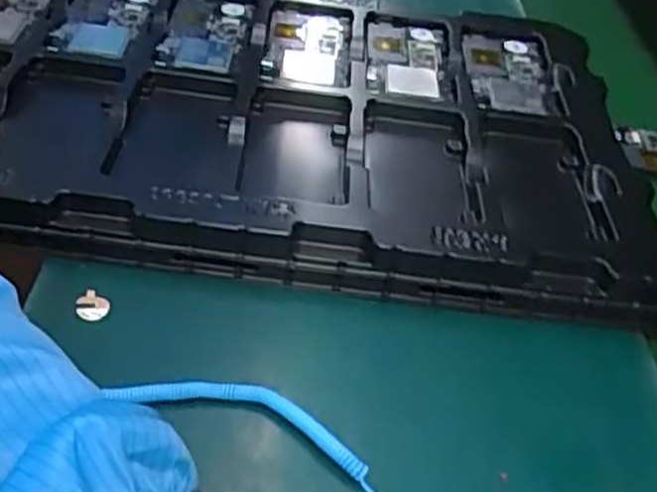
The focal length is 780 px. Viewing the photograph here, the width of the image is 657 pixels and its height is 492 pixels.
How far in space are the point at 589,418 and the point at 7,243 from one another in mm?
337

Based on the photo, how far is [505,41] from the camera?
2.190ft

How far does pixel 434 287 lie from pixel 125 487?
0.236m

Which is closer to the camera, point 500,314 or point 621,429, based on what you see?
point 621,429

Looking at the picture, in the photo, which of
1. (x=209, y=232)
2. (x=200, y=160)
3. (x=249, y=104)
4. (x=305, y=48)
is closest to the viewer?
(x=209, y=232)

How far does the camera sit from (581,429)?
42.2 cm

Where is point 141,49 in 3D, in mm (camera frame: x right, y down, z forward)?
(-143, -151, 580)

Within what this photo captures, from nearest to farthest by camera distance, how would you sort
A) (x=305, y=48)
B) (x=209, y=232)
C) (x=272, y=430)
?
(x=272, y=430)
(x=209, y=232)
(x=305, y=48)

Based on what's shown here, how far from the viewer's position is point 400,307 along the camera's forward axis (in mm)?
468

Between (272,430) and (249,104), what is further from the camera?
(249,104)

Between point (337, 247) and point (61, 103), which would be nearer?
point (337, 247)

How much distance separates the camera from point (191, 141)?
0.518m

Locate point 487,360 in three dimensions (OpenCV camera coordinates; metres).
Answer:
(0.088, 0.063, 0.444)

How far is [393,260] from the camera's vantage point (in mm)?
456

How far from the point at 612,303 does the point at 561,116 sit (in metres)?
0.187

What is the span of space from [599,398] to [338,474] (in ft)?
0.506

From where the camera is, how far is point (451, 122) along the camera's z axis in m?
0.577

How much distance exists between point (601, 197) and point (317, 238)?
20.3 centimetres

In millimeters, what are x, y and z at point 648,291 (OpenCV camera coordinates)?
(187, 26, 468)

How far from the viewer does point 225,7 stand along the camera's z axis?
0.640m

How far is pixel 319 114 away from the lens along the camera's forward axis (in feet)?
1.862

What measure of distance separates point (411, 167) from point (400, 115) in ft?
0.203

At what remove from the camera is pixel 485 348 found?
1.475 feet
